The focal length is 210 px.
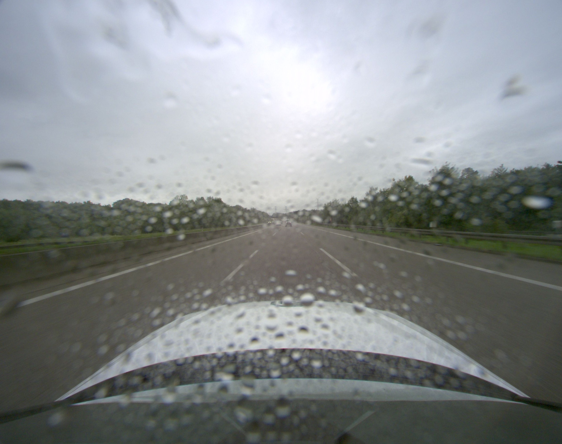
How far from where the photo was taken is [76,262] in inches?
291

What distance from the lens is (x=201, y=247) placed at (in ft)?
43.0

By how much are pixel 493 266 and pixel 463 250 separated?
12.8 feet

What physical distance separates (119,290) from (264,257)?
16.8ft

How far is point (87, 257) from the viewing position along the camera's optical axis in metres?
7.84

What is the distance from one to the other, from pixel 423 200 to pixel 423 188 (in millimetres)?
2144

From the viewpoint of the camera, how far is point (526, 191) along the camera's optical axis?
42.3 meters

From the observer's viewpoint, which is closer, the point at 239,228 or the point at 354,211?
the point at 239,228

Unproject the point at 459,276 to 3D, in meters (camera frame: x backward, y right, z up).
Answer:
(-5.54, 4.61, -1.44)

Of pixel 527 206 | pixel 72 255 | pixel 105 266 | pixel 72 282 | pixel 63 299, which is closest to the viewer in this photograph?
pixel 63 299

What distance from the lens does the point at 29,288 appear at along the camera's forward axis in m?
5.24

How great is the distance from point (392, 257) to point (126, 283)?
915cm

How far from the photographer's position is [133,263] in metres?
8.35

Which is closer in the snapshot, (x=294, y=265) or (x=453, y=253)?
(x=294, y=265)

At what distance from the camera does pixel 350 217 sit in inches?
1813

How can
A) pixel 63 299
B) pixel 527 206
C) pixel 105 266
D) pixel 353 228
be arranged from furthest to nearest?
pixel 527 206 → pixel 353 228 → pixel 105 266 → pixel 63 299

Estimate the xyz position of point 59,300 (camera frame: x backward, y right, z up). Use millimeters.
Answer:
(-4324, -4629, -1611)

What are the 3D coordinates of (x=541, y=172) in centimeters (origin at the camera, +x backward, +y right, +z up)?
(-4110, 5022, 942)

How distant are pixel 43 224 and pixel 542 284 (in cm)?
6504

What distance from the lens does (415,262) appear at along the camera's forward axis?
7353 millimetres

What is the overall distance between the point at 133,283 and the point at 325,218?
227ft

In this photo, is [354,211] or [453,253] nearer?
[453,253]

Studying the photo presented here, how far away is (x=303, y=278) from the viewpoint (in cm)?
558
